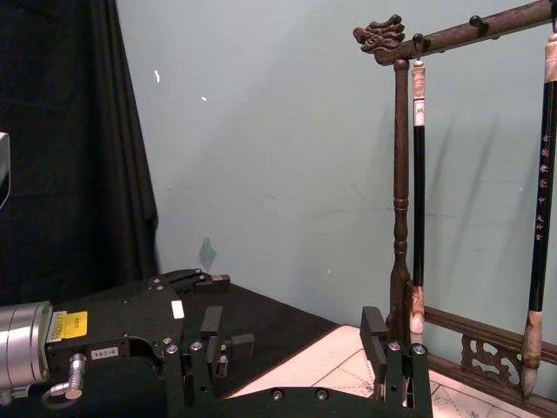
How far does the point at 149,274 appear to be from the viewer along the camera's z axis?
2.844ft

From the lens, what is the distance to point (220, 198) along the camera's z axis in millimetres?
678

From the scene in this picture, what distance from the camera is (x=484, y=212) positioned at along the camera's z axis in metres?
0.355

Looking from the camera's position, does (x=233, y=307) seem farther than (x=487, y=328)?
Yes

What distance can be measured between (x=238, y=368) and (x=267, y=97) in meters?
0.396

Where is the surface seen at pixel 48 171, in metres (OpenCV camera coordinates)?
(-0.502, -0.082, 0.748)

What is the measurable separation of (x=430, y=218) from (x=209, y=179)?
0.437 metres

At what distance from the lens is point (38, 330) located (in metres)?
0.229

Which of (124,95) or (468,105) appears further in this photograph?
(124,95)

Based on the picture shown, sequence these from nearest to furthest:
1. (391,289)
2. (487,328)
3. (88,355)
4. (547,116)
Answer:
(547,116) → (88,355) → (487,328) → (391,289)

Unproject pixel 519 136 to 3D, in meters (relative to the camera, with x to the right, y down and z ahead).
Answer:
(0.231, -0.069, 0.323)

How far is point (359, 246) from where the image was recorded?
47.3cm

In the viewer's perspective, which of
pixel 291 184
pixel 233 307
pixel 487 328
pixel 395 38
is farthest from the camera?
pixel 233 307

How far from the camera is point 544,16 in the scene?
0.216 m

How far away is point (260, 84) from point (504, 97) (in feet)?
1.131

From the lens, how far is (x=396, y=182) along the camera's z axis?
306 millimetres

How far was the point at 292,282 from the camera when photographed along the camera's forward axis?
0.574 meters

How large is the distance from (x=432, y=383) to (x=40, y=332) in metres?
0.368

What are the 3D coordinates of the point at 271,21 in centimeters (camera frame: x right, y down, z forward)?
(-0.7, -28.3, 51.3)

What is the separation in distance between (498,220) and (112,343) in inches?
14.55

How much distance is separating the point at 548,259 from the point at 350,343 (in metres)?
0.242

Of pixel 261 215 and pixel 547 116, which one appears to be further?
pixel 261 215

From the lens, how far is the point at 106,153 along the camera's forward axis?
82.4 cm
